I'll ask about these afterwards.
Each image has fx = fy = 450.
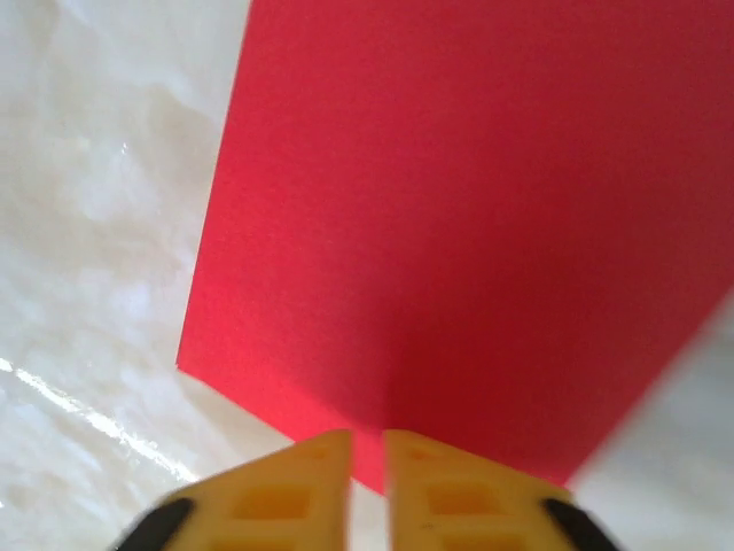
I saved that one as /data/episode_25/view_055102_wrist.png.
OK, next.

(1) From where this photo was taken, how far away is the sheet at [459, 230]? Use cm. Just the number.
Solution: 8.3
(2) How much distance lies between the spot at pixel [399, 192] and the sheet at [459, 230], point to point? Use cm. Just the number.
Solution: 1.3
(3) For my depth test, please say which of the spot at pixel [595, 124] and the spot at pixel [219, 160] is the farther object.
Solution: spot at pixel [219, 160]
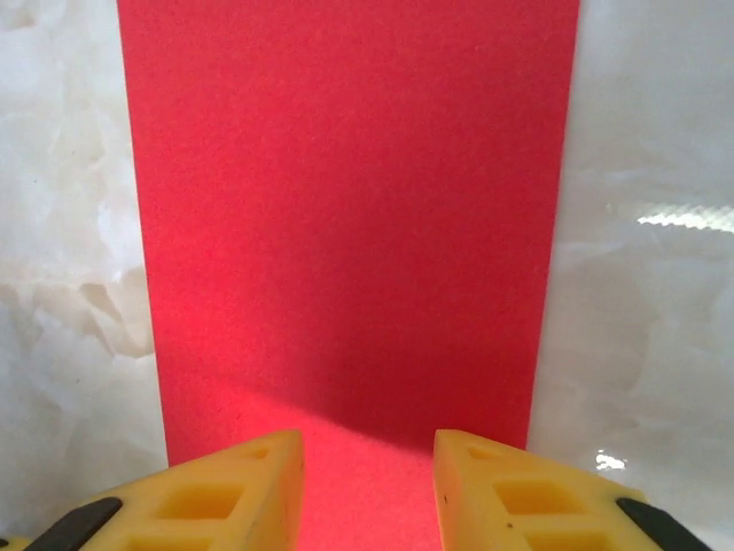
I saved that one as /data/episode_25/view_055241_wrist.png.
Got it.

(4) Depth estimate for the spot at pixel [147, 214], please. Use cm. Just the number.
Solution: 11.0
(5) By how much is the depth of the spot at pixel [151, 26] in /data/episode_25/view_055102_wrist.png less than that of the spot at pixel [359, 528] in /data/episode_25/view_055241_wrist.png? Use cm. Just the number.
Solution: 2.5
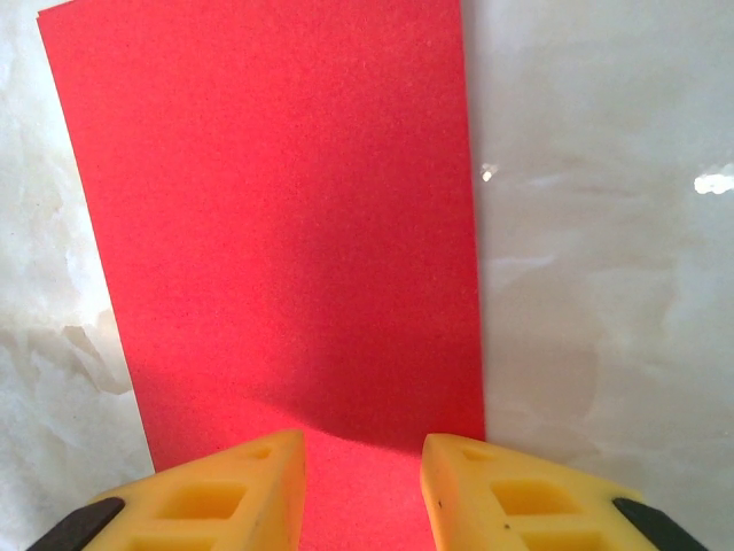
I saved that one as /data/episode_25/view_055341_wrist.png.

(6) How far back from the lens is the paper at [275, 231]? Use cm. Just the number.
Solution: 9.1
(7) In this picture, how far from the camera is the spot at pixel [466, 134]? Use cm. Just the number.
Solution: 7.2
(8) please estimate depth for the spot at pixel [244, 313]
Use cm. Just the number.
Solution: 10.0
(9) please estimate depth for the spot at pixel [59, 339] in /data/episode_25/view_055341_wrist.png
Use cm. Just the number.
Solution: 13.0
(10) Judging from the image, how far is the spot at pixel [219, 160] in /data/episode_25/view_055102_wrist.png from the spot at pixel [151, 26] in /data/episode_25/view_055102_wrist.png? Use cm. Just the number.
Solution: 2.8
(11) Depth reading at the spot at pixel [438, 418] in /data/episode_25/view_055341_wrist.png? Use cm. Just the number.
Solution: 8.8
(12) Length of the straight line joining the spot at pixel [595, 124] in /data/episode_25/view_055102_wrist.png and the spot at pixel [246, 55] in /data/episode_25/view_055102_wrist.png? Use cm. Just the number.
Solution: 6.2
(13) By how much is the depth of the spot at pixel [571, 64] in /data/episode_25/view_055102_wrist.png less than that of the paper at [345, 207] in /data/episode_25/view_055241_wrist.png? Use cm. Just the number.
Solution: 2.5
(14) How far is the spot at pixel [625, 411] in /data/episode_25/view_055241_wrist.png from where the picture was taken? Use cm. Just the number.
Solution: 8.6
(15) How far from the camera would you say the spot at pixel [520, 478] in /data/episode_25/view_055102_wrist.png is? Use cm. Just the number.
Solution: 6.9
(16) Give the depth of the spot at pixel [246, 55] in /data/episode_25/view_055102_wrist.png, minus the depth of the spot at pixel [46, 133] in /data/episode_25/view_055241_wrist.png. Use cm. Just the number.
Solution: -3.1
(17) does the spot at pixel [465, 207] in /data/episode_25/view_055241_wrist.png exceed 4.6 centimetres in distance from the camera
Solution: Yes.
